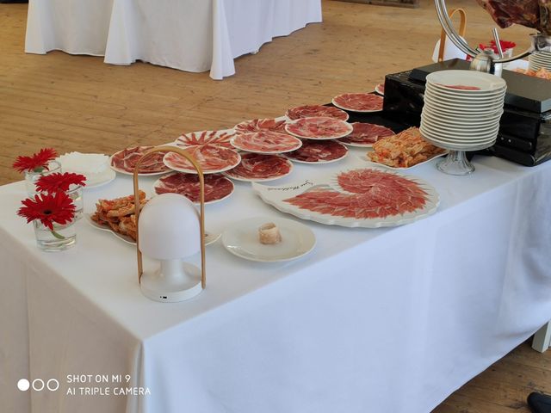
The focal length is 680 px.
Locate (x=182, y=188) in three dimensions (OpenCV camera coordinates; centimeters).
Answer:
(-19, -4, 138)

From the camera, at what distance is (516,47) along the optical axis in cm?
548

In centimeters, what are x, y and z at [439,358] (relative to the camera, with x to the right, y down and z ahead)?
(36, 33, 147)

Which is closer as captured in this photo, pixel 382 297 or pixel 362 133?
pixel 382 297

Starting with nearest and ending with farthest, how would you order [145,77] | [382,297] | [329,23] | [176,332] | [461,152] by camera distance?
1. [176,332]
2. [382,297]
3. [461,152]
4. [145,77]
5. [329,23]

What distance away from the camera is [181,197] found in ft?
3.28

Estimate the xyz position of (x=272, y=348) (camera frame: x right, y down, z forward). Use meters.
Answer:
(0.00, 0.23, 1.09)

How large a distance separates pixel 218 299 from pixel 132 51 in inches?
153

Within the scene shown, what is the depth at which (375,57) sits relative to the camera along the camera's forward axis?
16.4 feet

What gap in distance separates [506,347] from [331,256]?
78cm

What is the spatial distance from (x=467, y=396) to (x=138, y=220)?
3.65ft

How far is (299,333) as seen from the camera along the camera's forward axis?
3.70 ft

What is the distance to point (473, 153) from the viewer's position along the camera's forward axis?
1.58 meters

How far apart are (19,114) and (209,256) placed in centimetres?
301

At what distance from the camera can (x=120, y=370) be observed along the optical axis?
0.96 meters

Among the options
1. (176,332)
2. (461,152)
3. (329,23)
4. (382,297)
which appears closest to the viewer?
(176,332)

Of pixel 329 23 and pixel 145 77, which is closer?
pixel 145 77

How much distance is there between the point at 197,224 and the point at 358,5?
6380 mm

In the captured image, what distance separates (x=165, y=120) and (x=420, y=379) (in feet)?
8.41

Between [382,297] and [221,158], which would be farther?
[221,158]

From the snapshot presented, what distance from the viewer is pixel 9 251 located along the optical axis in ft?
3.95

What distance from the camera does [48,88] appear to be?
166 inches

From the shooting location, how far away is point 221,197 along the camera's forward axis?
4.45ft
